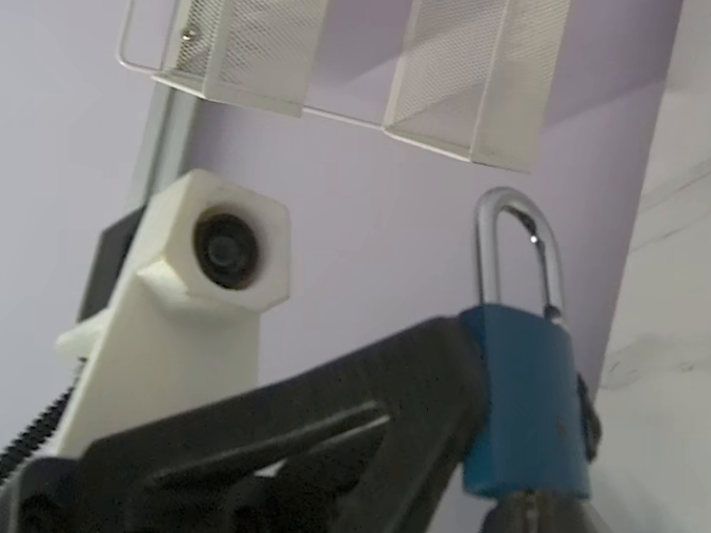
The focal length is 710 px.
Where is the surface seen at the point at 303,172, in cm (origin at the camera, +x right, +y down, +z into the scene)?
(-3.9, -7.5, 60.9)

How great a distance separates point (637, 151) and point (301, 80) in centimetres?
33.0

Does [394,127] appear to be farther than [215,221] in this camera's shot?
Yes

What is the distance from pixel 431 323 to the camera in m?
0.111

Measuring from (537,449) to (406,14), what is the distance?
52.3 centimetres

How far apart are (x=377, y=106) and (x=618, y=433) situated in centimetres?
32.1

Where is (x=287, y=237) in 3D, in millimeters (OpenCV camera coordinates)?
(-17, -9, 206)

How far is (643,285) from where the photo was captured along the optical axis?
56.4 centimetres

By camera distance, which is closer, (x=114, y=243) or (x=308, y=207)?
(x=114, y=243)

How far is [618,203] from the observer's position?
63.0 cm

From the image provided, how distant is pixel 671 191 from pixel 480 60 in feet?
0.621

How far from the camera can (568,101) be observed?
2.001ft

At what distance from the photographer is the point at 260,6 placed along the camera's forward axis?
1.463ft

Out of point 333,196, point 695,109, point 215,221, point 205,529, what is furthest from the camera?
point 333,196

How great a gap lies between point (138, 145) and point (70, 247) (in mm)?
86

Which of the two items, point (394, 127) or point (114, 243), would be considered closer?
point (114, 243)

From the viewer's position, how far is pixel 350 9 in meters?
0.575

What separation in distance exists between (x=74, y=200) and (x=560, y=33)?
15.10 inches

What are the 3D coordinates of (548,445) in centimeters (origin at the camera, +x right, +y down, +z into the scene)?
(2.8, 2.4, 10.4)

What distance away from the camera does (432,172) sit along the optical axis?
0.615 metres

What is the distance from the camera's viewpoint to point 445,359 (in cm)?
10.7

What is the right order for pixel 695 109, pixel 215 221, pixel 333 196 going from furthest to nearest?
pixel 333 196, pixel 695 109, pixel 215 221

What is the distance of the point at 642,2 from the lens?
0.593 meters
